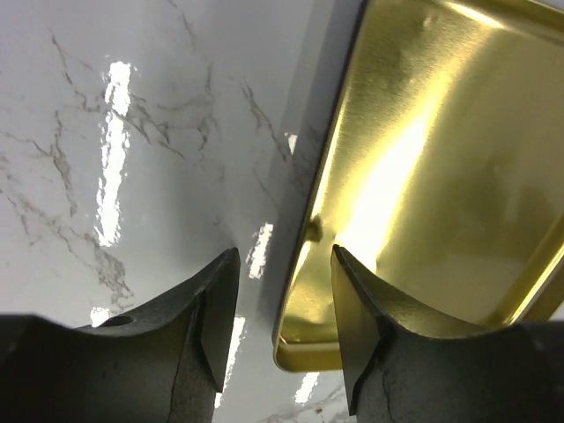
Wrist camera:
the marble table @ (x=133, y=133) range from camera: 0.12 m
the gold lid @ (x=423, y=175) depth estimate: 0.16 m
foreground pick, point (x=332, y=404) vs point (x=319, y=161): point (x=319, y=161)
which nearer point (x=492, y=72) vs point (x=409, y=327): point (x=409, y=327)
